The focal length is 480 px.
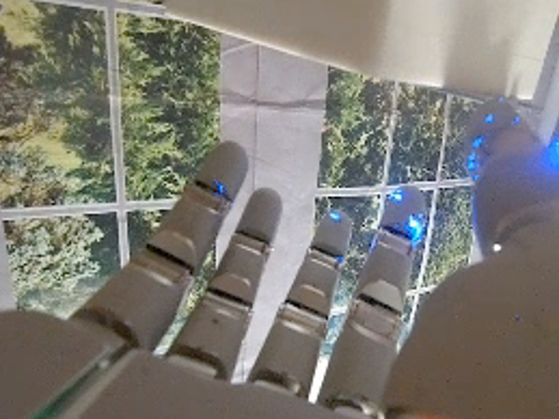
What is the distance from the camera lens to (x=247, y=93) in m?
0.617

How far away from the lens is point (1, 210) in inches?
21.30

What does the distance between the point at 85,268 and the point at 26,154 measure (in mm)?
132

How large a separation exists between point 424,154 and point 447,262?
0.741 feet

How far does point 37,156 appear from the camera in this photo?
54.0 cm

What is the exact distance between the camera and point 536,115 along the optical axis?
0.829 metres

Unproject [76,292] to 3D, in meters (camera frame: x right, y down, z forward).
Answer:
(-0.234, 0.094, 0.600)

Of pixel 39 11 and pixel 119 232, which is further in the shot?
pixel 119 232

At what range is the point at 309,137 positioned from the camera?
67.5 centimetres

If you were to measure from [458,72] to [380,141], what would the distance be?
0.565 metres

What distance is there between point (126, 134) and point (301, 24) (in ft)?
1.401

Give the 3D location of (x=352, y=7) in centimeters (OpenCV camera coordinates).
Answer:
(2.5, -5.9, 16.1)

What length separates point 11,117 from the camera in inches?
20.48

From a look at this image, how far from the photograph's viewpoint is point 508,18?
187 mm

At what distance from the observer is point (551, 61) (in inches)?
31.98

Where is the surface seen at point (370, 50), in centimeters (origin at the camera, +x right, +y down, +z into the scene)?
(3.0, -4.6, 15.7)

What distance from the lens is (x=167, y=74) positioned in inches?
22.48

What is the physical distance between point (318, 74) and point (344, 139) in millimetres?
95

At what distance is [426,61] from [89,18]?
17.30 inches
